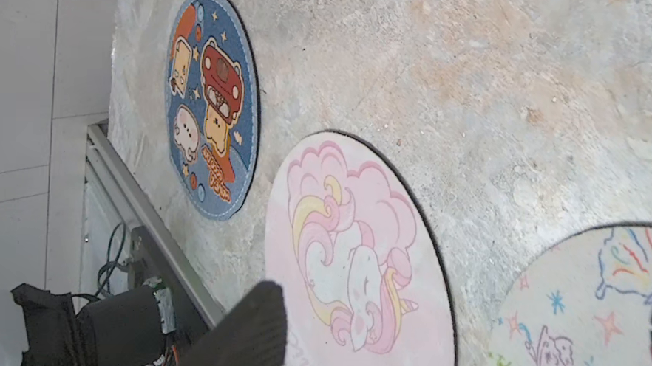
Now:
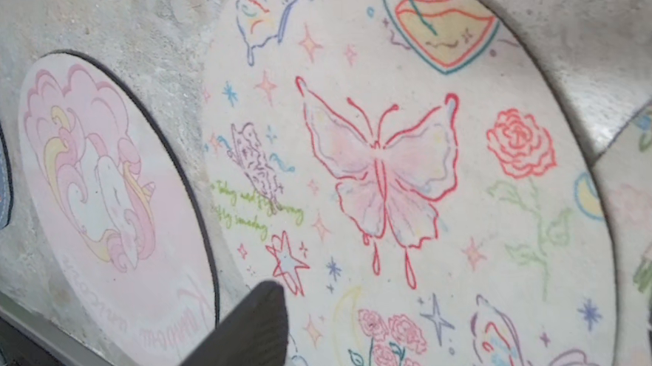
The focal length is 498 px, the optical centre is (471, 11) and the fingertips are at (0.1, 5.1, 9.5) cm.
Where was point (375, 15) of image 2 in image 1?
out of view
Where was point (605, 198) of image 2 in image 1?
out of view
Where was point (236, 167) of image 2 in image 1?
[530, 361]
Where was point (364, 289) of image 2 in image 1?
out of view
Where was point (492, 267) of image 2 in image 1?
out of view
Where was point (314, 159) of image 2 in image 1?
out of view
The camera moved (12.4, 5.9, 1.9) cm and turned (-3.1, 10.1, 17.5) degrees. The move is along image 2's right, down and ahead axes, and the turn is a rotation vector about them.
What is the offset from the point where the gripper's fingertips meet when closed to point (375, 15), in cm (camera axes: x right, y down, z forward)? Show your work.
Match in image 1: out of view, so can't triangulate
Depth by eye: about 15.3 cm
Right of the camera = (x - centre x) * depth / focal length = (375 - 471) * 15.3 / 498 = -2.9 cm
Down from the camera = (y - centre y) * depth / focal length = (15 - 11) * 15.3 / 498 = 0.1 cm
From the fingertips = (right, down, depth) - fingertips = (-2.9, 0.1, 15.3) - (0.1, 5.1, 9.5) = (-3.0, -5.0, 5.8) cm
Would the fingertips close on that exact spot? no
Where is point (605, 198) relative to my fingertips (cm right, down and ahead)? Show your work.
Match in image 1: out of view, so can't triangulate
Depth by eye: about 13.1 cm
Right of the camera: about 3.5 cm
Down from the camera: about 4.6 cm
From the fingertips = (right, down, depth) - fingertips = (3.5, 4.6, 13.1) - (0.1, 5.1, 9.5) = (3.4, -0.5, 3.6) cm
Would the fingertips close on that exact spot? no
